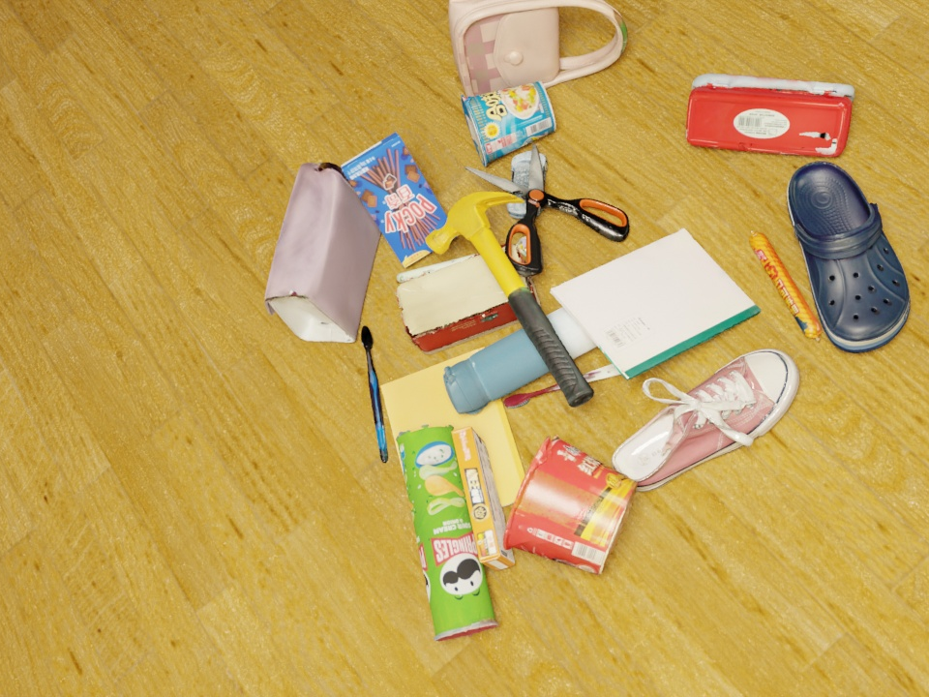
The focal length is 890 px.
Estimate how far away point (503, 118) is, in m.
1.15
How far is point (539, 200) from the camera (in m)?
1.12
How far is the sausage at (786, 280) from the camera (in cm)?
106.0
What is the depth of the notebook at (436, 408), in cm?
108.6
